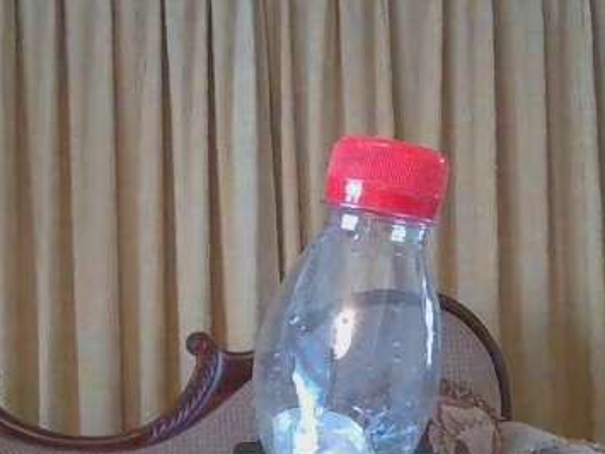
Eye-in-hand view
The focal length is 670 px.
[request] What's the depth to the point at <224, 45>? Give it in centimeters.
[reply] 233.4 centimeters
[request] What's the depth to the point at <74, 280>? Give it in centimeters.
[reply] 222.7 centimeters
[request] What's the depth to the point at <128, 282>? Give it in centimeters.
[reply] 224.1 centimeters
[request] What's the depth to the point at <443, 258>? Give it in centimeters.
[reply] 233.7 centimeters
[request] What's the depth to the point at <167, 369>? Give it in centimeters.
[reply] 221.1 centimeters
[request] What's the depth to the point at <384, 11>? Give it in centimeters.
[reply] 243.4 centimeters
